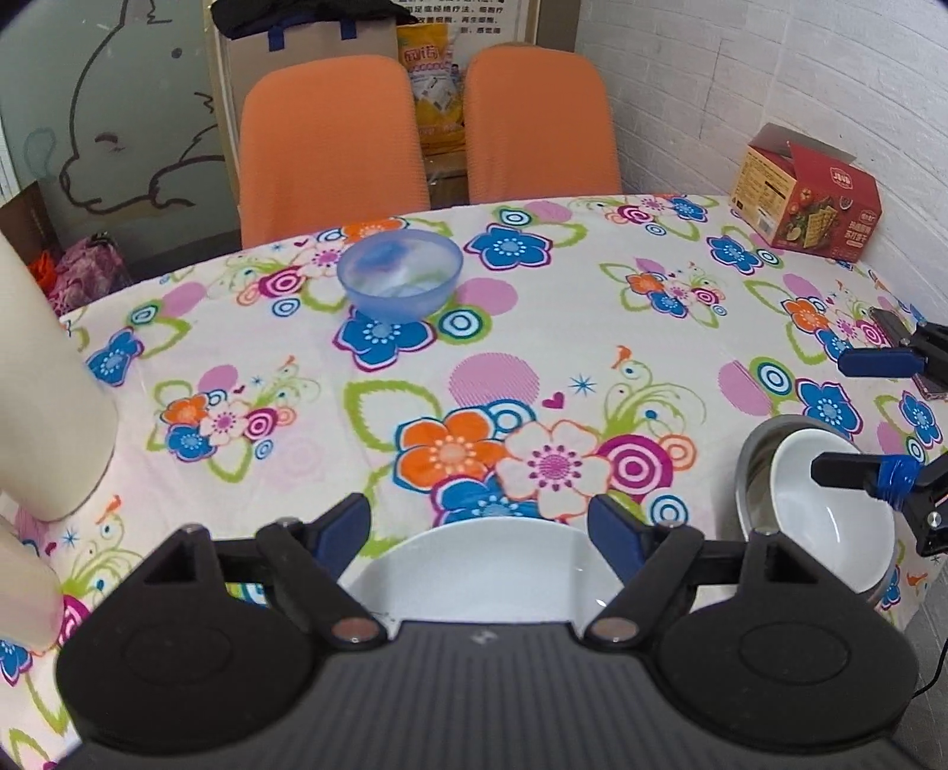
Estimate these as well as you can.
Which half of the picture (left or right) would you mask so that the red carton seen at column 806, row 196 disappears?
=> right
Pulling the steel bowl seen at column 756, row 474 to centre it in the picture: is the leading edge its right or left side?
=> left
